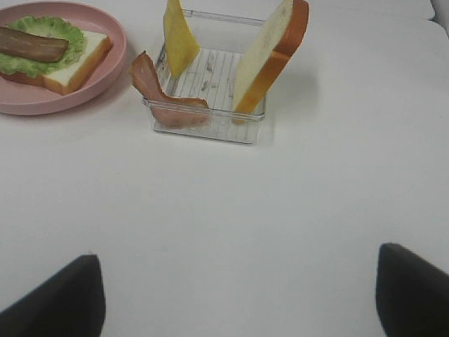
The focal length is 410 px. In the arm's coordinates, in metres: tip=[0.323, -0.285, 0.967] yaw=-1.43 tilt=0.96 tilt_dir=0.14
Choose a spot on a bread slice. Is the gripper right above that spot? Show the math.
Bread slice: at (66, 80)
Spot straight below the gripper: below the image
Gap right in the image ≈ -0.185 m
Gap up in the image ≈ 0.316 m
Image right, in the arm's axes = (cos(yaw), sin(yaw)) = (cos(-1.43), sin(-1.43)) = (0.140, -0.990)
Image up, in the arm's axes = (-sin(yaw), cos(yaw)) = (0.990, 0.140)
Move = gap right × image right + gap up × image up = -0.185 × (0.140, -0.990) + 0.316 × (0.990, 0.140) = (0.287, 0.227) m
Target = tip + move = (0.323, -0.285) + (0.287, 0.227) = (0.610, -0.058) m
Length of the move = √(0.287² + 0.227²) = 0.366 m
Lined up (within 0.02 m)? 0.366 ≥ 0.02, so no
